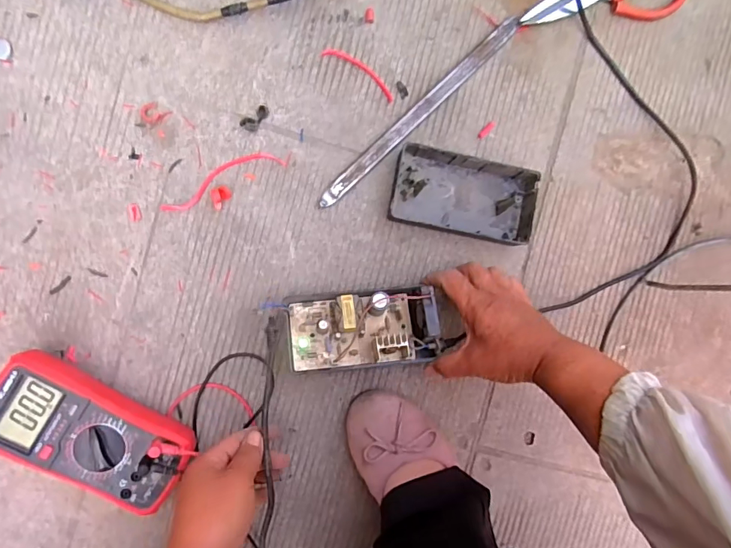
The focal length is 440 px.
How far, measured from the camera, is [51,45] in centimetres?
43.6

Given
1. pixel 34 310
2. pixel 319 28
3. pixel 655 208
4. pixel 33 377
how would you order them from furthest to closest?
pixel 655 208 > pixel 319 28 > pixel 34 310 > pixel 33 377

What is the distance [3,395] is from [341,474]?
13.17 inches

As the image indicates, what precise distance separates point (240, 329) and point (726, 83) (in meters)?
0.62

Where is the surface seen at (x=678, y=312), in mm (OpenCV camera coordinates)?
(361, 47, 536)

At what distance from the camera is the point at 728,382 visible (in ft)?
1.79

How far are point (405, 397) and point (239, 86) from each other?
0.38 meters

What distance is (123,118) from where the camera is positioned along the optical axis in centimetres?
44.6

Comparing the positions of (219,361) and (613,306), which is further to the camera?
(613,306)

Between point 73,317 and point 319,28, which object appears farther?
point 319,28

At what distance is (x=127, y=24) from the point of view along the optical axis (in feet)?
1.47

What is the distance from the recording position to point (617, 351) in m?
0.52

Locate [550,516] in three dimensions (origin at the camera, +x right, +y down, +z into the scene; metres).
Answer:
(0.215, 0.283, 0.513)

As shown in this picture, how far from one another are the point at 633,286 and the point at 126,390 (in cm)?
57.4

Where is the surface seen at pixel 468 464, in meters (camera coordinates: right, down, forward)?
(0.116, 0.217, 0.498)

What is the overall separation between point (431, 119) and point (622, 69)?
229mm

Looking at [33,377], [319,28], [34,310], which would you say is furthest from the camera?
[319,28]

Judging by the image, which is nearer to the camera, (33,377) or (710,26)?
(33,377)

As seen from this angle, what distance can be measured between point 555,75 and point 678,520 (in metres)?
0.45

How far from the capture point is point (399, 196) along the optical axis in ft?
1.58

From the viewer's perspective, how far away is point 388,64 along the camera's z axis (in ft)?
1.62

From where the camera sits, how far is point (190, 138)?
457 mm

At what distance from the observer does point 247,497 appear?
329 mm
